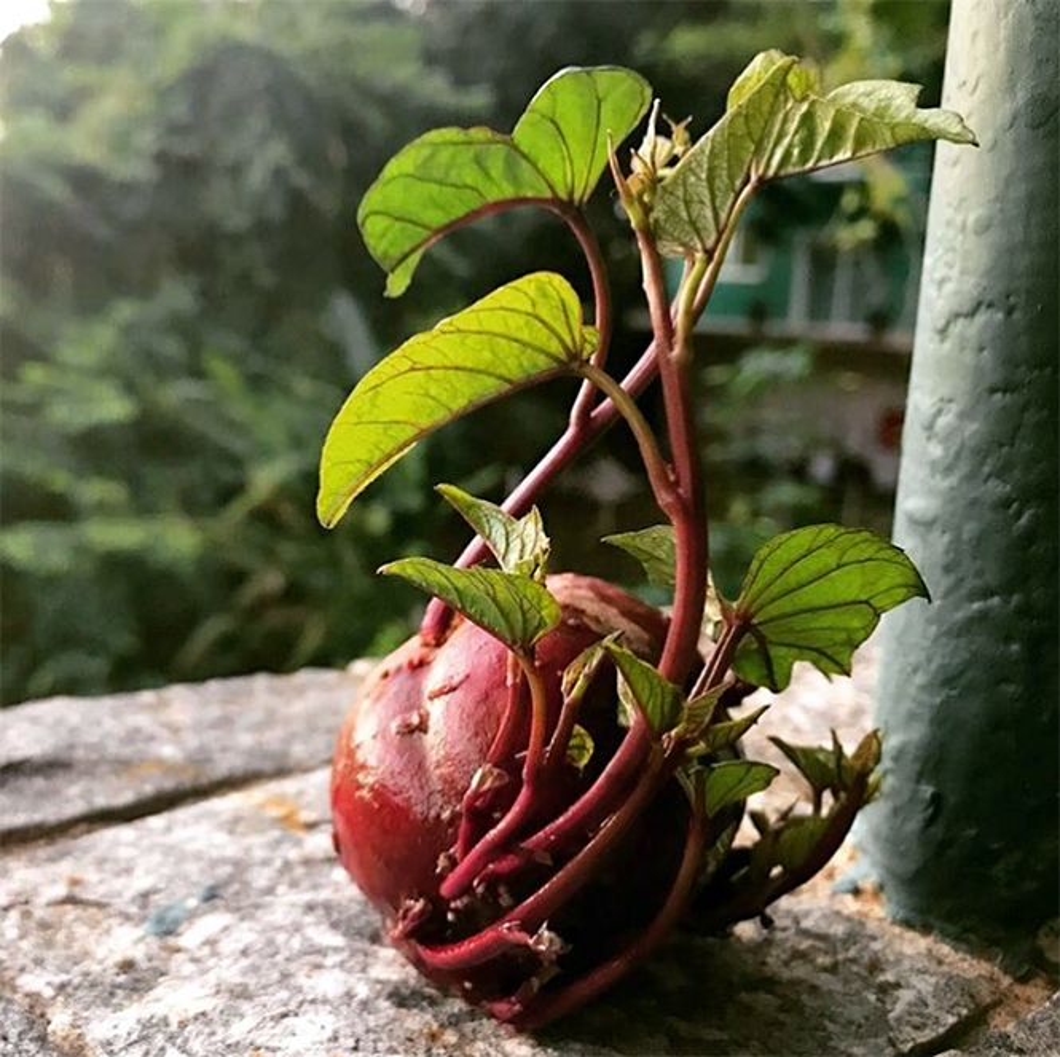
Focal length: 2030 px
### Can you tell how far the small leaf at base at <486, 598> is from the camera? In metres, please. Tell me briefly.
Approximately 0.373 m.

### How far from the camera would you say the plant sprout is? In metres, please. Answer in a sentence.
The depth is 0.383 m.

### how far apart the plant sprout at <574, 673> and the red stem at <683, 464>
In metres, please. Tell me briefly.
approx 0.045 m

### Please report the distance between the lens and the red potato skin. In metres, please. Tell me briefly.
0.414 m or so.

